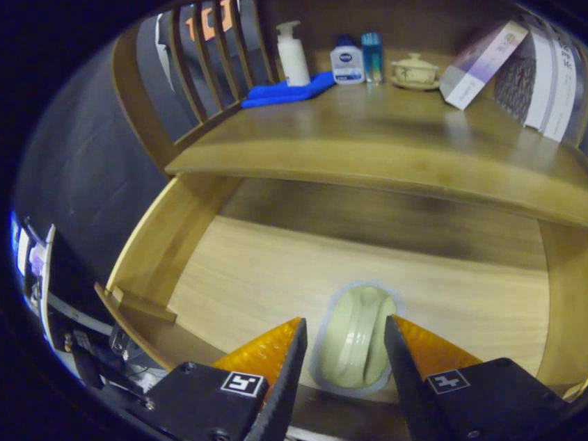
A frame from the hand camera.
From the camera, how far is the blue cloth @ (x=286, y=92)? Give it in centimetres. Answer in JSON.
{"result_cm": 31.8}
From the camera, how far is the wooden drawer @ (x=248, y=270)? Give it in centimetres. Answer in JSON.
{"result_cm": 27.3}
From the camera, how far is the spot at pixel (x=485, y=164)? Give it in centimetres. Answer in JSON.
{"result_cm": 12.4}
